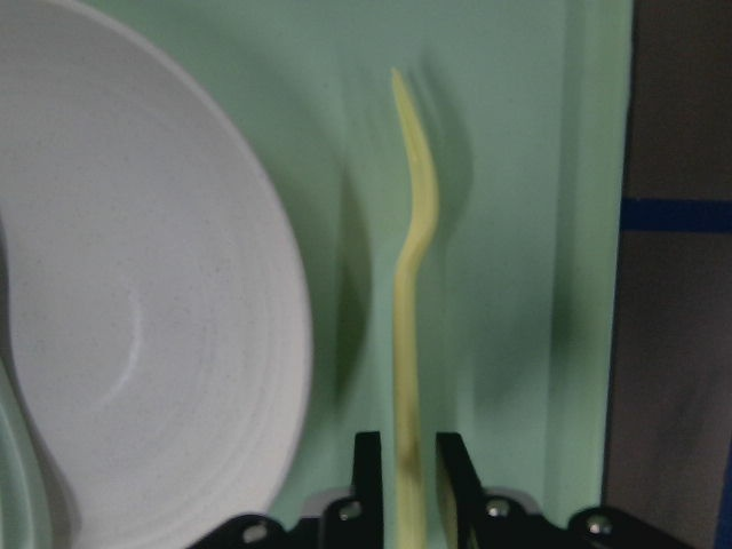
**Do I correct left or right to get aligned with the plate at pixel [158, 311]?**
Left

**Would the gripper still be short of the plate at pixel [158, 311] after advancing 0.3 inches in the direction it points? True or false?**
True

